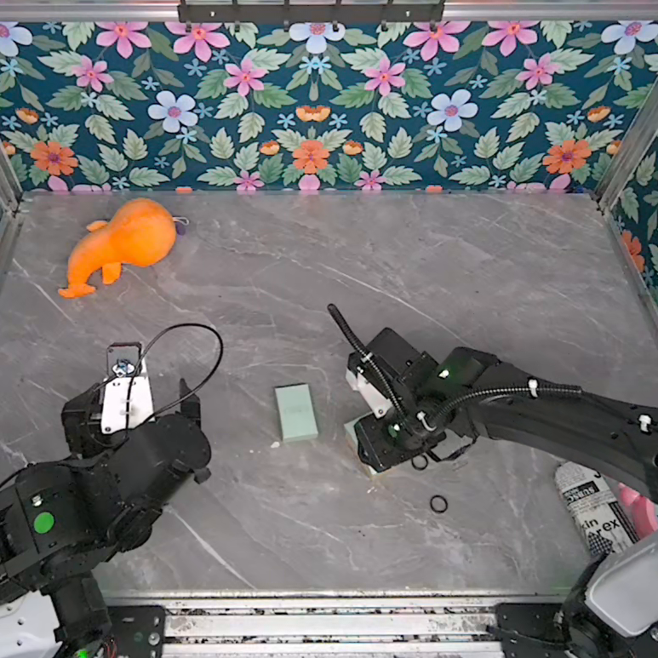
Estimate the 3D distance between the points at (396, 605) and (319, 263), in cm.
55.0
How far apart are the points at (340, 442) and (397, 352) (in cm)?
28.1
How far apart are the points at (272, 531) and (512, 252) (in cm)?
65.3
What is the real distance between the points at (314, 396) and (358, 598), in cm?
27.8
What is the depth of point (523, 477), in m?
0.880
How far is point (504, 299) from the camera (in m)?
1.075
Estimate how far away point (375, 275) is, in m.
1.108
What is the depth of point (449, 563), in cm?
81.2
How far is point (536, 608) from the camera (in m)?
0.769
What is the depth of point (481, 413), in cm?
58.7
